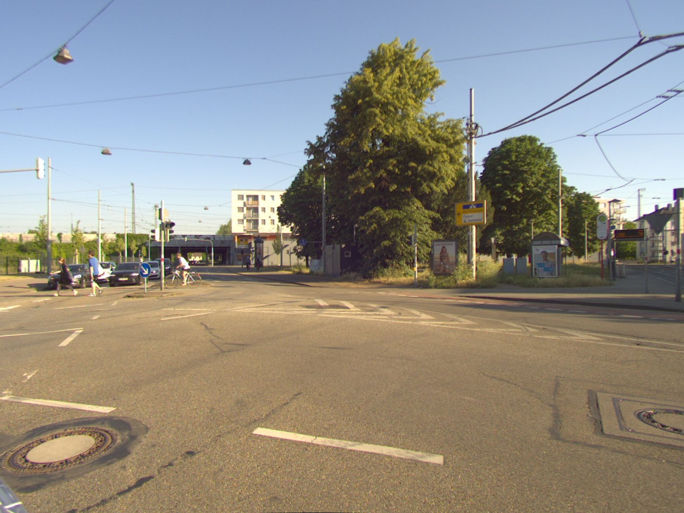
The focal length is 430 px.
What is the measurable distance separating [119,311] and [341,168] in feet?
67.2

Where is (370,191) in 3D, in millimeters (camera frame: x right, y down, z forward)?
(1883, -4267, 29025)

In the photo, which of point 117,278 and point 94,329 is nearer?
point 94,329

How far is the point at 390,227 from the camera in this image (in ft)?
92.2

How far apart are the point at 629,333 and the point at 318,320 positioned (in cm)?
632

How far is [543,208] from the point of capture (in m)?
41.0

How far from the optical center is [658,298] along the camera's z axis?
1663 centimetres

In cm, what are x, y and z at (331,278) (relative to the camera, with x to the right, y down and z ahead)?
(-90, 175, 3529)

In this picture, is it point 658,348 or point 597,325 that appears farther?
point 597,325

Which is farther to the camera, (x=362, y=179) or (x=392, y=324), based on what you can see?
(x=362, y=179)

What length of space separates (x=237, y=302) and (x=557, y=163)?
1553 inches

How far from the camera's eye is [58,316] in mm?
10888

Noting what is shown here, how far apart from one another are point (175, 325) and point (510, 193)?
1474 inches

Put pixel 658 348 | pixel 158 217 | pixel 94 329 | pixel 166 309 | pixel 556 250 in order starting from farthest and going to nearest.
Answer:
pixel 556 250 → pixel 158 217 → pixel 166 309 → pixel 94 329 → pixel 658 348

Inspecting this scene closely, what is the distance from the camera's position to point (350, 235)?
49.4 metres

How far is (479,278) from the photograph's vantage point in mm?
24248

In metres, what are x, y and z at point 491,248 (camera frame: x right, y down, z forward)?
(14.89, -0.81, 43.57)

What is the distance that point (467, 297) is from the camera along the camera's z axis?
64.0 ft

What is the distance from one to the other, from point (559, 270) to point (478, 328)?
64.1 ft

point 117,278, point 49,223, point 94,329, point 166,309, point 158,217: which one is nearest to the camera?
point 94,329

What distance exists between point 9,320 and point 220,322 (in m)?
5.61

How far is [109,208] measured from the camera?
130 feet

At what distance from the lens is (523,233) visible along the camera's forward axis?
4306 cm
